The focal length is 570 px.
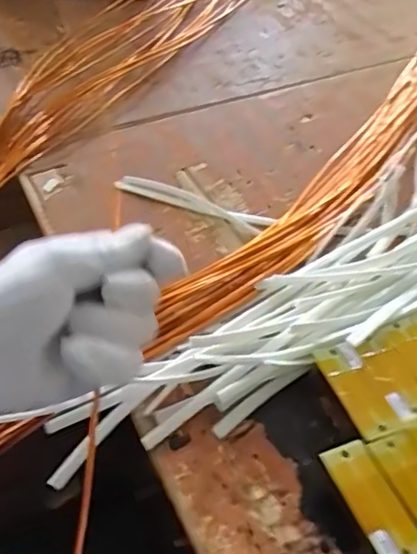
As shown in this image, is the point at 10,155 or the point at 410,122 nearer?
the point at 10,155

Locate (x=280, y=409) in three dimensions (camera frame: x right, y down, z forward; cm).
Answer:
(5.1, 9.6, 46.1)

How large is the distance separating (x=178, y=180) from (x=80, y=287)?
12.30 inches

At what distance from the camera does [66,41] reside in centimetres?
69.4

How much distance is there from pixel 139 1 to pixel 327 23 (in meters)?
0.311

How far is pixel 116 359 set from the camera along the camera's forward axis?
0.315m

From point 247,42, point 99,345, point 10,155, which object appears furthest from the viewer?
point 247,42

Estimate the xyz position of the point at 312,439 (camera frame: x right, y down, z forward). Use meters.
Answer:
(0.072, 0.115, 0.451)

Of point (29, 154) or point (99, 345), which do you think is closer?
point (99, 345)

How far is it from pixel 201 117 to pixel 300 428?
0.383 m

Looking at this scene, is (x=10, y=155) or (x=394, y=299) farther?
(x=10, y=155)

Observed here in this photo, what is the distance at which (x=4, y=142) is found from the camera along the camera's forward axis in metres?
0.589

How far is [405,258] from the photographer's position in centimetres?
54.0

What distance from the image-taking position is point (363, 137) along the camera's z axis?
0.686m

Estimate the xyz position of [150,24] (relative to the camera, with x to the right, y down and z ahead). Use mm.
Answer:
(-83, -368, 777)

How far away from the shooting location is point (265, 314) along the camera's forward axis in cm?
48.8

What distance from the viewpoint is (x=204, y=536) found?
0.401 m

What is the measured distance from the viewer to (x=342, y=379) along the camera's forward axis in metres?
0.448

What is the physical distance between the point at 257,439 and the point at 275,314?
9.7 cm

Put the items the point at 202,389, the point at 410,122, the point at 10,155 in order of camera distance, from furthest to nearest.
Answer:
the point at 410,122 → the point at 10,155 → the point at 202,389

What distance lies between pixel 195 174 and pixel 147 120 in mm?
107

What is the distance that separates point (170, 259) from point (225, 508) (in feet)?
0.589

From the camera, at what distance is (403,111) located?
737mm
